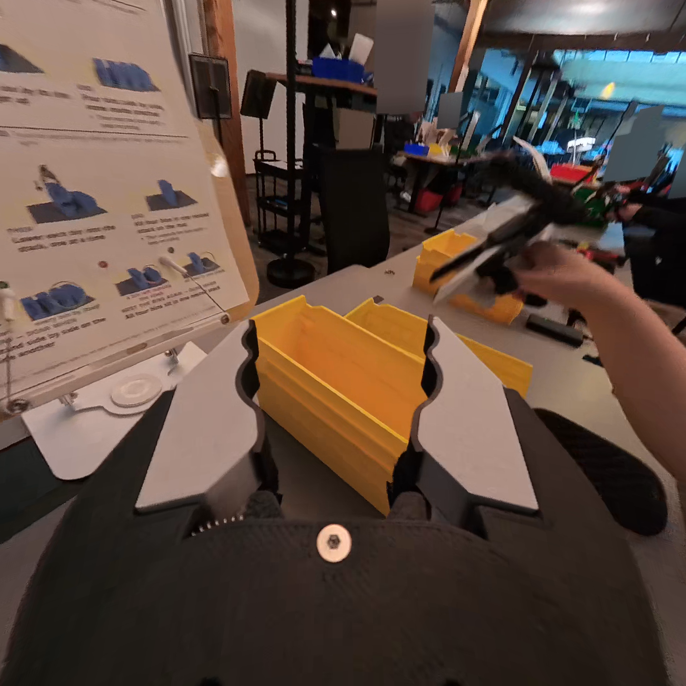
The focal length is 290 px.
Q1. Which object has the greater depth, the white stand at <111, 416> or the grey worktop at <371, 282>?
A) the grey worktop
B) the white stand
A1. A

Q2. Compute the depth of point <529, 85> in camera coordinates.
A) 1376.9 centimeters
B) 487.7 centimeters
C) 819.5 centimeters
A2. B

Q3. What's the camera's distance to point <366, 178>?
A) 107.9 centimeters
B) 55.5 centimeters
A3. A

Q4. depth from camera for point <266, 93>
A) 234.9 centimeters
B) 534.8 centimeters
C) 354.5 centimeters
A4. A

